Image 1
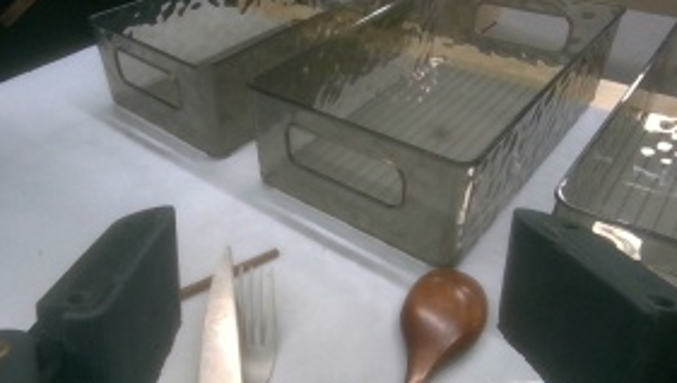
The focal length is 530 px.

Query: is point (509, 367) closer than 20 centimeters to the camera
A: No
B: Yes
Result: A
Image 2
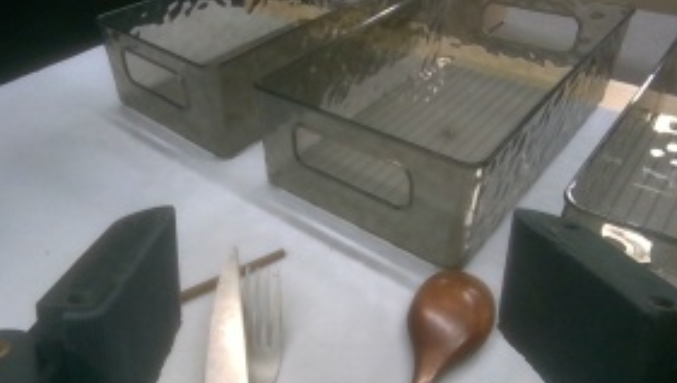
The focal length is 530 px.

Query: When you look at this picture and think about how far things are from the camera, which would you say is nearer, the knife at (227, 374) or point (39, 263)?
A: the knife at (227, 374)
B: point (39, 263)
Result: A
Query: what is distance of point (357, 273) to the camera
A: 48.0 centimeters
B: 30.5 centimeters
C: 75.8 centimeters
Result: B
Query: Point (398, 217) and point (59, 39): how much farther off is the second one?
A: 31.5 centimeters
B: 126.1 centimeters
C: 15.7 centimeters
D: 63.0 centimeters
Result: A
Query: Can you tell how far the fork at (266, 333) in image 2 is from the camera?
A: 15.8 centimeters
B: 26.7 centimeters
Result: B
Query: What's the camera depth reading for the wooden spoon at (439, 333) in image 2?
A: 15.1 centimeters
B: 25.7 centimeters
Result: B
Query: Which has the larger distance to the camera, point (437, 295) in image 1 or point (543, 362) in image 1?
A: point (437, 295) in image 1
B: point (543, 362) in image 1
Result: A
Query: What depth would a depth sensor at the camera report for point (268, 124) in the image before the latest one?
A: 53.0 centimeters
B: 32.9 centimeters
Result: B
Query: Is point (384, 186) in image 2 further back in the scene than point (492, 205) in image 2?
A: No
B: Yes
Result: B
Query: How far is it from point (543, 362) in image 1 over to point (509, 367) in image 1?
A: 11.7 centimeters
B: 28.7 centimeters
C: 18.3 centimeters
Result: C
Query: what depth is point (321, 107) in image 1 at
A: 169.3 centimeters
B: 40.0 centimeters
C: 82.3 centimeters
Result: B
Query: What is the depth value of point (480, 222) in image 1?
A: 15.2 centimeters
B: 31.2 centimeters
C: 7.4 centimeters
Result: B
